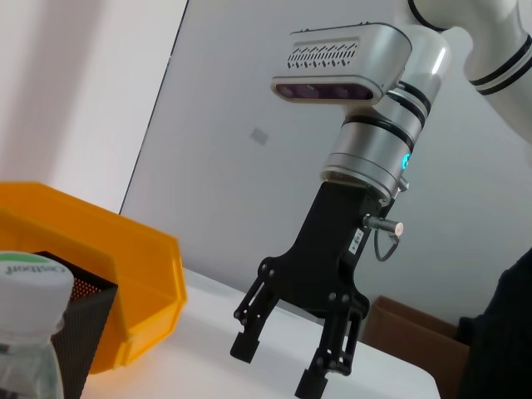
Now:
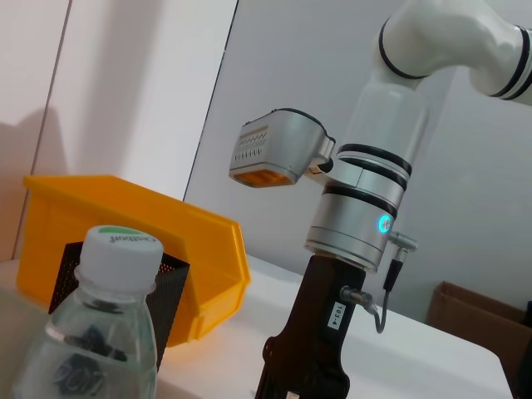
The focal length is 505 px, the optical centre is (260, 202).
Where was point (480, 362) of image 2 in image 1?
[416, 383]
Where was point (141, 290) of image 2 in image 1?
[44, 330]
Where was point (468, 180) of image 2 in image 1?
[407, 199]
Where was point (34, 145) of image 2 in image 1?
out of view
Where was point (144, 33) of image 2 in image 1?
[82, 33]
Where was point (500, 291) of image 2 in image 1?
[434, 307]
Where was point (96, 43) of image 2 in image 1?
[27, 40]
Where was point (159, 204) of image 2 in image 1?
[90, 217]
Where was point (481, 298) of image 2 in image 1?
[416, 314]
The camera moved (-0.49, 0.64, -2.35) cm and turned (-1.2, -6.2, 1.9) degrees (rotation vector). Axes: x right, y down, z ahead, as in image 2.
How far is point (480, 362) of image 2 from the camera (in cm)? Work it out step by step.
In image 1: (416, 383)
Lens distortion: small
Corrected for the turn = (416, 383) rotated by (1.2, 6.2, -1.9) degrees = (483, 372)
Parallax in y = 372 - 362 = 10 px
Pixels from centre = 372 - 202 = 170 px
Depth = (focal length * move down - pixels from centre * move ahead) / parallax = (505 * 0.64 - 170 * (-2.35)) / 10 = (323.2 - (-399.5)) / 10 = 722.7 / 10 = 72.3 cm
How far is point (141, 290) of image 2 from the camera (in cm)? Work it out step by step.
In image 1: (44, 330)
Lens distortion: small
Corrected for the turn = (44, 330) rotated by (1.2, 6.2, -1.9) degrees = (111, 320)
Parallax in x = 111 - 141 = -30 px
Pixels from centre = 111 - 260 = -149 px
Depth = (focal length * move right - pixels from centre * move ahead) / parallax = (505 * (-0.49) - (-149) * (-2.35)) / (-30) = (-247.45 - 350.15) / (-30) = -597.6 / (-30) = 19.9 cm
